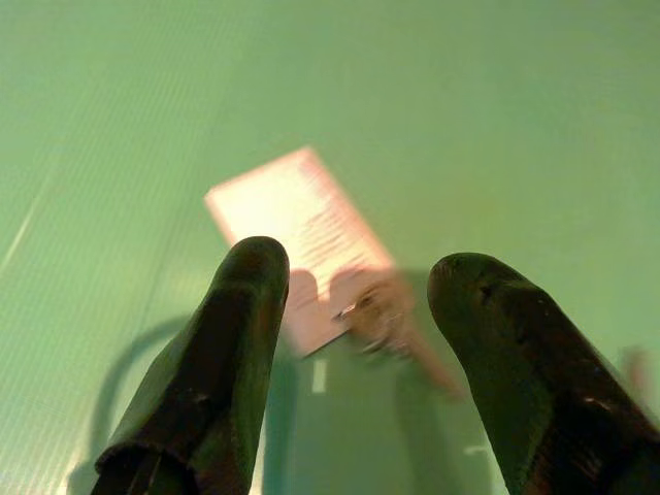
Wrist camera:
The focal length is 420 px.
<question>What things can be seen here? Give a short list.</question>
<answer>Two dark gripper fingers, a pale printed card, a small brownish object, a green surface</answer>
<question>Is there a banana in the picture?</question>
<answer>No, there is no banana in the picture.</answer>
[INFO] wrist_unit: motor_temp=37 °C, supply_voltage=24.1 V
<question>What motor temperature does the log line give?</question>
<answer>The log line gives a motor temperature of 37 °C.</answer>
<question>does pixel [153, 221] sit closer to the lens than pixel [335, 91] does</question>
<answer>yes</answer>
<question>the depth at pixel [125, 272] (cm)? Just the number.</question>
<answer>14.1</answer>
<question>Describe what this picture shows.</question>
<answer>Two dark gripper fingers reach over a green surface where a pale card with lines of print lies beside a small, blurry brownish object.</answer>
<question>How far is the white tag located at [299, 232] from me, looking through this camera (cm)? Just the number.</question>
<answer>15.4</answer>
